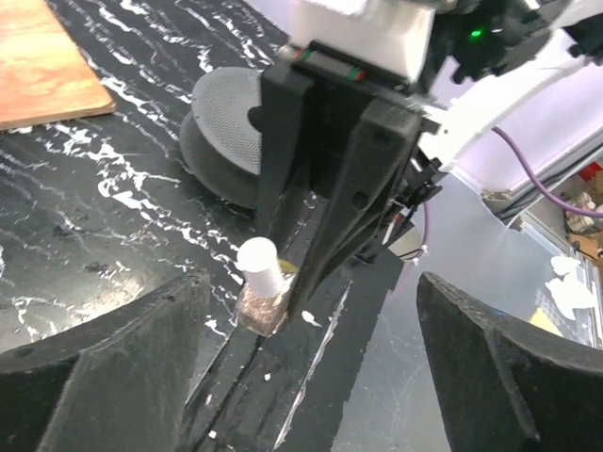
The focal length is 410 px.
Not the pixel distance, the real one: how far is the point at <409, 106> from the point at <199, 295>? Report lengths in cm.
Looks like 10.8 cm.
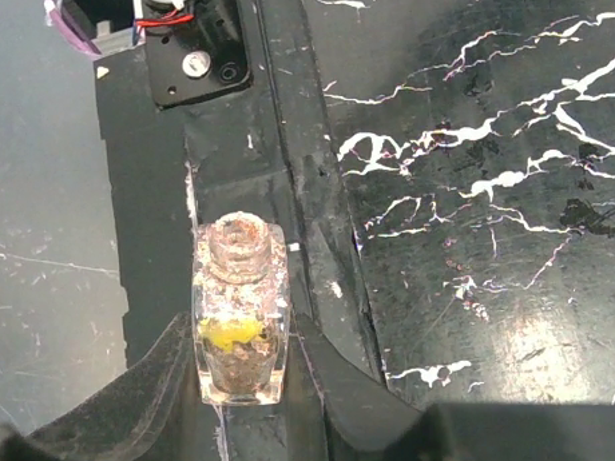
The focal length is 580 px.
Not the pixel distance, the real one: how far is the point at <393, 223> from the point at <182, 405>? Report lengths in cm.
Looks like 26.8 cm.
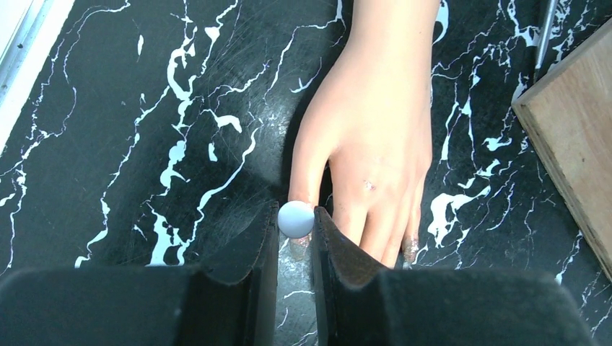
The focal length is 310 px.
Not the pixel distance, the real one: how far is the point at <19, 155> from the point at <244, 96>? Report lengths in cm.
Looks like 12.4 cm.
